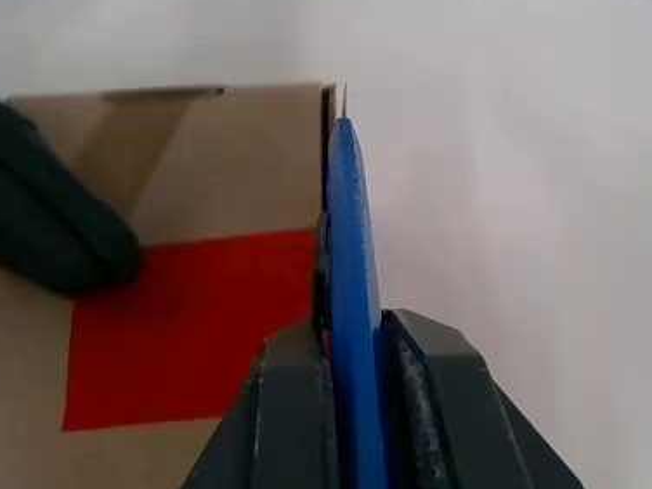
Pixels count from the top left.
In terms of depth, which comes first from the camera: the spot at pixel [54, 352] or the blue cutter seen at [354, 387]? The blue cutter seen at [354, 387]
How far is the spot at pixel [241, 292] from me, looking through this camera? 15.5 cm
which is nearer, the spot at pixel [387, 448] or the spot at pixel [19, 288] The spot at pixel [387, 448]
